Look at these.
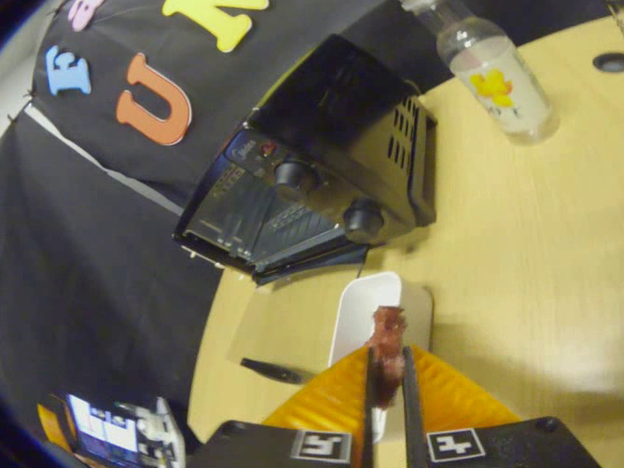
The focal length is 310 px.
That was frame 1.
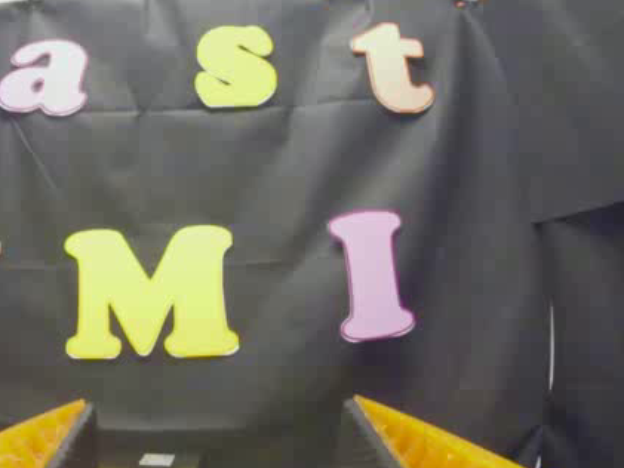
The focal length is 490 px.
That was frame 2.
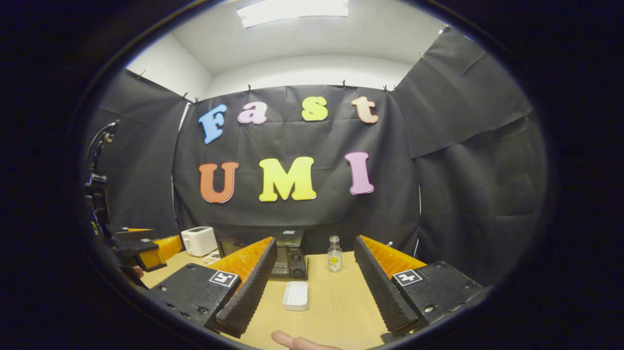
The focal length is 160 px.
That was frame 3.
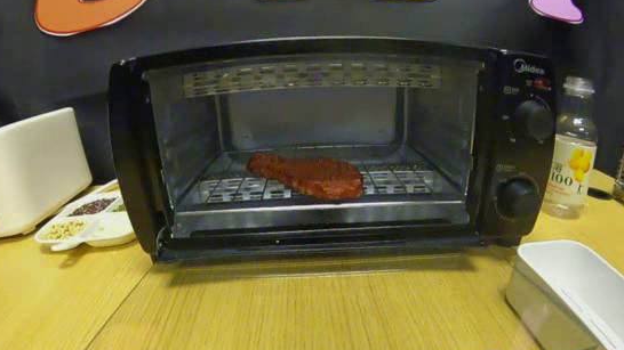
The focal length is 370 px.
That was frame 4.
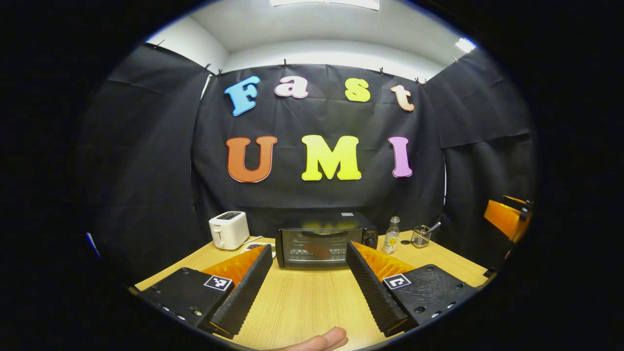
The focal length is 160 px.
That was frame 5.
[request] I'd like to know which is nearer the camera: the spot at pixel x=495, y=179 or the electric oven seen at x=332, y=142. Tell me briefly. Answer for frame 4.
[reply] The spot at pixel x=495, y=179, I think.
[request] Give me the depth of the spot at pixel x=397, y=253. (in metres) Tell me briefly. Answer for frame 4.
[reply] It's about 0.286 m away.
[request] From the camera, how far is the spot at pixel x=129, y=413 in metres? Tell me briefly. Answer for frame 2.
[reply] 0.866 m, roughly.
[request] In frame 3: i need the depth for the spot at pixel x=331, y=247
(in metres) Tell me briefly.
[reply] That's 0.590 m.
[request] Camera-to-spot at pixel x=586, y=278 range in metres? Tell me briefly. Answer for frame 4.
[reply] Somewhere near 0.199 m.
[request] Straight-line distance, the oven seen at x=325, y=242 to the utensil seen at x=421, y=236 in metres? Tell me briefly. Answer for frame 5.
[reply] The distance is about 0.444 m.
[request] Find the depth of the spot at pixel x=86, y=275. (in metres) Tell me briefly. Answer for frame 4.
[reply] Roughly 0.282 m.
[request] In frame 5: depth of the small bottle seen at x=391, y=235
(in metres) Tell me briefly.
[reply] 0.510 m.
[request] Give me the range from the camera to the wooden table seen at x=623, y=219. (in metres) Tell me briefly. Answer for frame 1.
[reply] It's 0.110 m away.
